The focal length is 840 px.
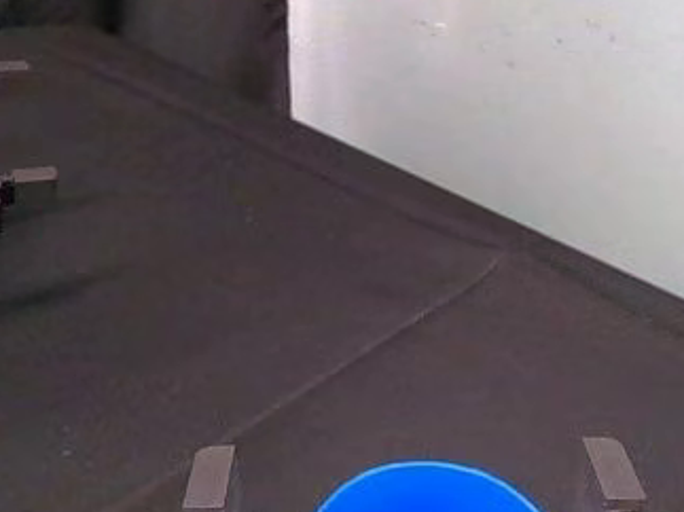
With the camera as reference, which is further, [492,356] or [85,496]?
[492,356]

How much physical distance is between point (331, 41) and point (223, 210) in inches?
20.39

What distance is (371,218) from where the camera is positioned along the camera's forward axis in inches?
20.53

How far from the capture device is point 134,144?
0.60 m

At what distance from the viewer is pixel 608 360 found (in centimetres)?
41.1

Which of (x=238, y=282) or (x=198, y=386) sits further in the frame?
(x=238, y=282)

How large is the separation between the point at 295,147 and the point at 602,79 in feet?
1.00

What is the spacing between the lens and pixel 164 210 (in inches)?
20.62

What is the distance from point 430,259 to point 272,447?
0.560 feet

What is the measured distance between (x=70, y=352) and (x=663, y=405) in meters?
0.28

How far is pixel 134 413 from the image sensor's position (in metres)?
0.37

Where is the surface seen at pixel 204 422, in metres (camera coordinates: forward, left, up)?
(0.368, 0.060, -0.072)

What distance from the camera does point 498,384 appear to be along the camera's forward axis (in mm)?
394

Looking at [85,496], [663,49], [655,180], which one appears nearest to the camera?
[85,496]

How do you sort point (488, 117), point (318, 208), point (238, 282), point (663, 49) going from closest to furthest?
1. point (238, 282)
2. point (318, 208)
3. point (663, 49)
4. point (488, 117)

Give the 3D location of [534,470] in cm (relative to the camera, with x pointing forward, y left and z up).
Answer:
(34.9, -8.0, -8.9)

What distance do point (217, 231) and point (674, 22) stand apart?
422 millimetres

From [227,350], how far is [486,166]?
528mm

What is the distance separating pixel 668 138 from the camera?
2.322ft

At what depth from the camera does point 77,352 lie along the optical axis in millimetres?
405

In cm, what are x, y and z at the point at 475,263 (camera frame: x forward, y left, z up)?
(48.1, -7.7, -0.4)

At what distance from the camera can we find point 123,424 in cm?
36.6

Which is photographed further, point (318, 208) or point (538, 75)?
point (538, 75)
